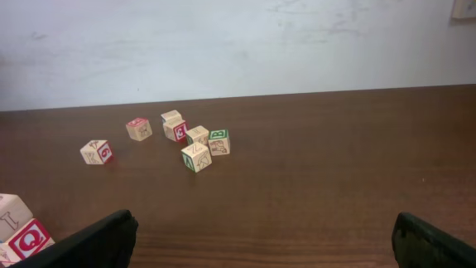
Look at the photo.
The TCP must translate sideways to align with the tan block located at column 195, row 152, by 100mm to the left.
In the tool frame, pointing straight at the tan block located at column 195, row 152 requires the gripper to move down.
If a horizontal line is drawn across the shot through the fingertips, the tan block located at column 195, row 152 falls above it.
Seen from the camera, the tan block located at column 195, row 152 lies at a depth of 393mm.
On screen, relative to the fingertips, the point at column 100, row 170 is higher.
